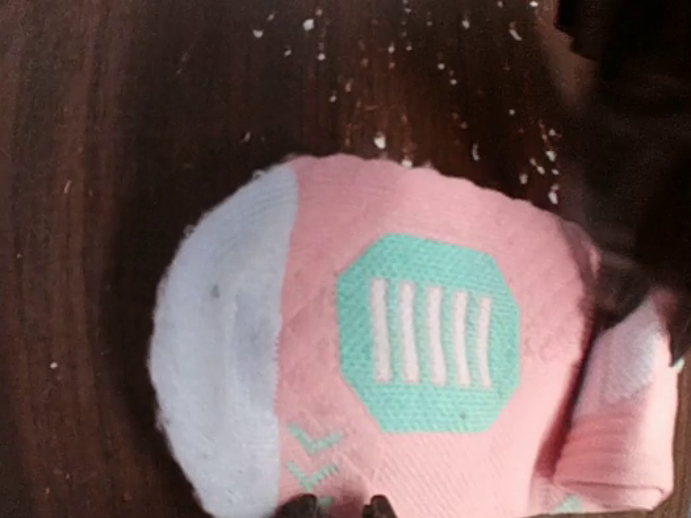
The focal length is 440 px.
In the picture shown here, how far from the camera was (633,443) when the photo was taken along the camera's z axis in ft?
0.292

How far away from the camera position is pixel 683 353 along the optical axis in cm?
9.6

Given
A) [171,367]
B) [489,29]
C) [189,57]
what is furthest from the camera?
[489,29]

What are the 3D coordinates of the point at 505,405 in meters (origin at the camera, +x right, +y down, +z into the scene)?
(0.040, 0.036, 0.101)

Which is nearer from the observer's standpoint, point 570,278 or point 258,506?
point 258,506

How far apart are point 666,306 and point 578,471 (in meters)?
0.051

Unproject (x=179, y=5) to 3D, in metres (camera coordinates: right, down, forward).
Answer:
(-0.046, -0.071, 0.105)

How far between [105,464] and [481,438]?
9.0 centimetres

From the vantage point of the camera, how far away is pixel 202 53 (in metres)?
0.105

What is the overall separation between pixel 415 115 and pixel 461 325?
60mm

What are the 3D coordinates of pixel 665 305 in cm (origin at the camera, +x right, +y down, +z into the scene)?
(8.9, 1.2, 10.1)

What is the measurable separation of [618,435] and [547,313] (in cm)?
3.8

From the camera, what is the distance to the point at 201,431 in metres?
0.080

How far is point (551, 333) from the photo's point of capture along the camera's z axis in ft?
0.357

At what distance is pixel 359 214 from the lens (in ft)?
0.308

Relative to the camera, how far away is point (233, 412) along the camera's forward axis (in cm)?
8.1

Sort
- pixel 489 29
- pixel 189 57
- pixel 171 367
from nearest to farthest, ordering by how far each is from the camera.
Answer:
pixel 171 367 → pixel 189 57 → pixel 489 29

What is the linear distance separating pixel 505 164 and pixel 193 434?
0.366ft

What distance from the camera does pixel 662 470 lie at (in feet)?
0.283

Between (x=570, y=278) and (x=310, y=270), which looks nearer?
(x=310, y=270)

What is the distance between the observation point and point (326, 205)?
0.305ft

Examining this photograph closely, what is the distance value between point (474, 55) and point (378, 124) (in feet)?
0.154

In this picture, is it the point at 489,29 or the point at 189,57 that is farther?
the point at 489,29
